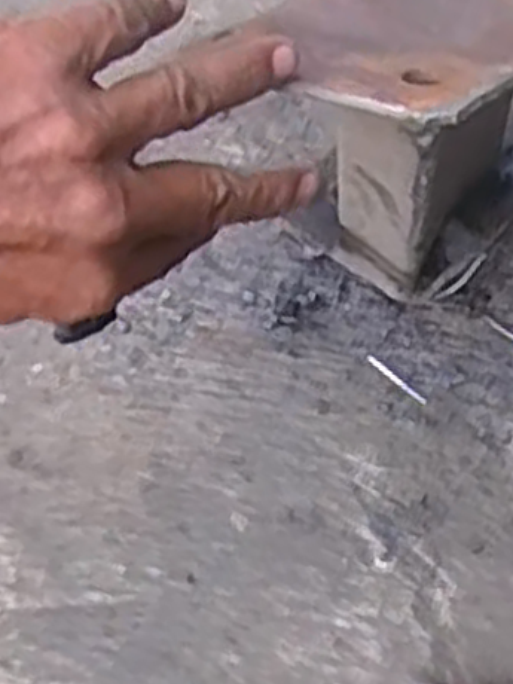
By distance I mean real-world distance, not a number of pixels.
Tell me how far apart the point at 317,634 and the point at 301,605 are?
0.017 metres

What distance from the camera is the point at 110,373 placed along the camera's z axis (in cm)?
63.6

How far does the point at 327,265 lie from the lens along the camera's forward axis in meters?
0.653

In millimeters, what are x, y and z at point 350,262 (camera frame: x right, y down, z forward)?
(53, -45, 622)

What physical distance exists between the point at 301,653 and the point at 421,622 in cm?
6.4

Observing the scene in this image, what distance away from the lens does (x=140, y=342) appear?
641mm

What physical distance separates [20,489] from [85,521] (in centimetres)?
4.2

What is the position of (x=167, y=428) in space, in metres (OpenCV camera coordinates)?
(-0.049, 0.048, 0.624)

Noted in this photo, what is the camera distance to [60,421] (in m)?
0.632

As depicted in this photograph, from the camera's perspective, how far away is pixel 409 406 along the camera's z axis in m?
0.614

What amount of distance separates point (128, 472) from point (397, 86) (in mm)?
323

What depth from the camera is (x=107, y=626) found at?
0.587 metres

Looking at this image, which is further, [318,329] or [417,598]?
[318,329]

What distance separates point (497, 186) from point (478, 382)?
0.115 meters

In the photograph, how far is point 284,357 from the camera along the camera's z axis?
0.634 metres

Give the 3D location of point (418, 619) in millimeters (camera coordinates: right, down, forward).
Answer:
(84, 143, 568)

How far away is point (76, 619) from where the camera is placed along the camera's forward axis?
1.935ft

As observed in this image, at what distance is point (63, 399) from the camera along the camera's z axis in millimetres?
638

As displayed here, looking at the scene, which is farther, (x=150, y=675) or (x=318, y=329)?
(x=318, y=329)

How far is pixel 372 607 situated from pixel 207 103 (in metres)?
0.328
